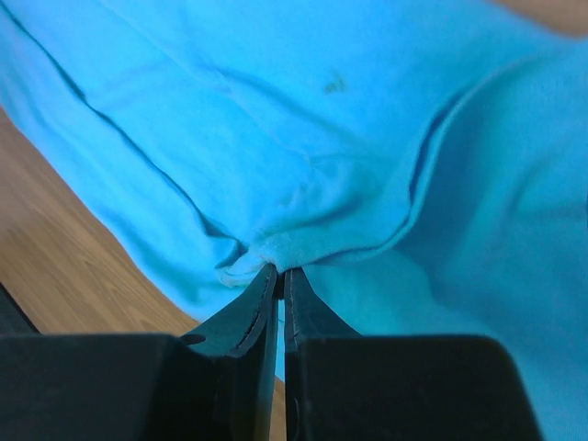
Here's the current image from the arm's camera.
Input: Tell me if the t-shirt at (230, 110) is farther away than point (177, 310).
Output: no
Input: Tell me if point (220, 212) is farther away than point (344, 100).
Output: yes
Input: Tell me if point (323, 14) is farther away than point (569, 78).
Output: yes
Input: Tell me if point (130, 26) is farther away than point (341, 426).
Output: yes
